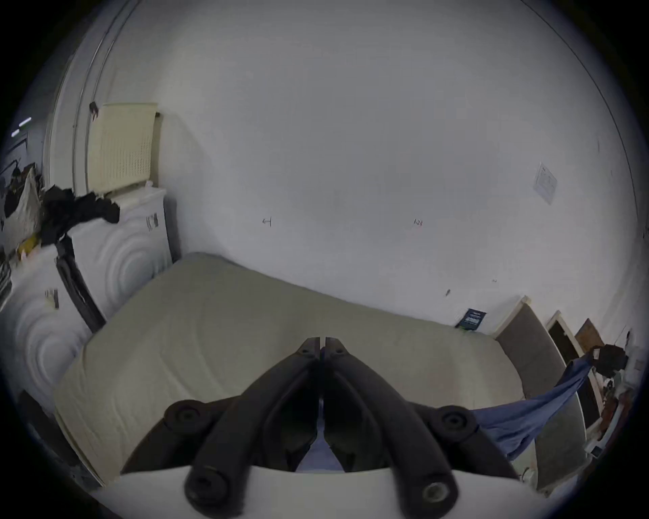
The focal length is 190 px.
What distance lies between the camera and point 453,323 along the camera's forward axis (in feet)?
3.15

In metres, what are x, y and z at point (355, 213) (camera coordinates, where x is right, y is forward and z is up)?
(0.124, 0.773, 0.197)

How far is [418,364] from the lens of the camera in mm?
665

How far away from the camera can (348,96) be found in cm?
55.0

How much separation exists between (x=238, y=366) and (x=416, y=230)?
85.0 cm

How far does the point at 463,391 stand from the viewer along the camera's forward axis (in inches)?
21.62

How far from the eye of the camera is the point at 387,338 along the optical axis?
772 mm

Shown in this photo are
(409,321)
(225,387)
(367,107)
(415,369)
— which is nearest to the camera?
(225,387)

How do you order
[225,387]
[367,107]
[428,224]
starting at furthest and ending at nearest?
1. [428,224]
2. [367,107]
3. [225,387]

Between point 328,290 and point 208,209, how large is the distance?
77.1cm

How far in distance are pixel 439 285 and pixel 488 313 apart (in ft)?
1.61

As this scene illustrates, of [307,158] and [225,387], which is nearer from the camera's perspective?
[225,387]

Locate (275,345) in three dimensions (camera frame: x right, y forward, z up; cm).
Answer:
(-17.5, 62.3, -30.1)

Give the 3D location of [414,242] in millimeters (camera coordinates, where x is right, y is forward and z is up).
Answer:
(392, 784, 79)

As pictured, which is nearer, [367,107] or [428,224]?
[367,107]

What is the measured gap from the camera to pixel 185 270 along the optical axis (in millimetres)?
782

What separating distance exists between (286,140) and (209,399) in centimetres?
94.6

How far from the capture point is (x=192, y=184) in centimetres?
81.8

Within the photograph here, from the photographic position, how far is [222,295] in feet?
2.43

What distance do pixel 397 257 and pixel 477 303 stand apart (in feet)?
2.05

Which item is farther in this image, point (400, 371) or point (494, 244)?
point (494, 244)

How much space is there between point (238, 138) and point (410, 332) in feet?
3.95

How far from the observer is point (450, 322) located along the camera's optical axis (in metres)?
0.96
